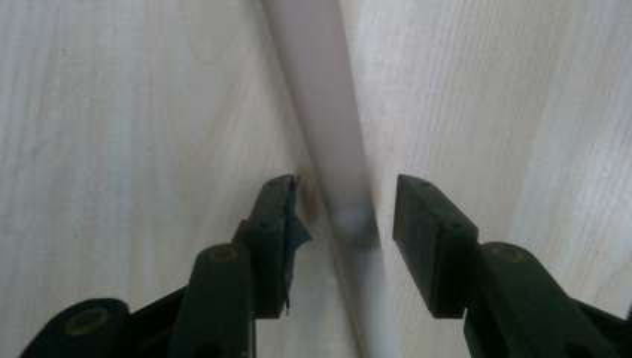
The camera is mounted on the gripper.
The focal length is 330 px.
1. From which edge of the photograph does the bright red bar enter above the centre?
The bar that enters from the top edge is not bright red but a pale, pinkish grey.
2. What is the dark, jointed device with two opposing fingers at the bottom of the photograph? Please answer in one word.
Gripper
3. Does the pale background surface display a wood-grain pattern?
Yes, it does.
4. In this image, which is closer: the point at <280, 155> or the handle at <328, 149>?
handle at <328, 149>
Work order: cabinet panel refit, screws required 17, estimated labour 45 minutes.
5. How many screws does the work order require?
The work order requires 17 screws.
